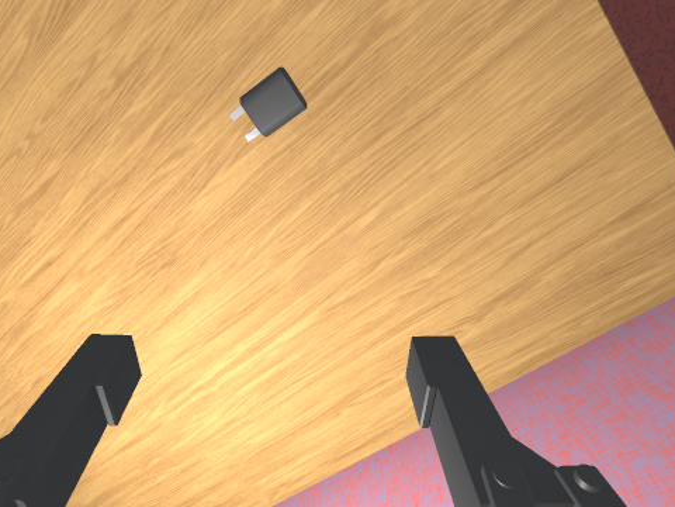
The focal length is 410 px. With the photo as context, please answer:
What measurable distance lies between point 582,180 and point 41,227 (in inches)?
21.49

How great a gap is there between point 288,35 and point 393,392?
0.413 m

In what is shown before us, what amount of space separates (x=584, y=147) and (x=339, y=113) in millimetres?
224

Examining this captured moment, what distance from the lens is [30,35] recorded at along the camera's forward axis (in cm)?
33.6

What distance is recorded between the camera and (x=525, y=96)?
37.1cm

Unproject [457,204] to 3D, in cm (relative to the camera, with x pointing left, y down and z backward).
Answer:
(-11.6, -4.8, -41.4)

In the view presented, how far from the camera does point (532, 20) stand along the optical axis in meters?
0.346

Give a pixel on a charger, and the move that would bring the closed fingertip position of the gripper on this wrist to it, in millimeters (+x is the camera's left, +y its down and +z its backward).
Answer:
(270,103), offset (38, -155, -226)

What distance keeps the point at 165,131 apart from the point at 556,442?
1.606 ft

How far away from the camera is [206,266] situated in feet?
1.439

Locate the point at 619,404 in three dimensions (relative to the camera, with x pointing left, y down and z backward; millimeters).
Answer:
(-270, 146, -420)

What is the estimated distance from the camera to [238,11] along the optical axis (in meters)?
0.334

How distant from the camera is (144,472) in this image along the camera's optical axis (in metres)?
0.588

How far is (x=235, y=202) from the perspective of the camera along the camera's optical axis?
407 millimetres

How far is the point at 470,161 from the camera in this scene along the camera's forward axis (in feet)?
1.296
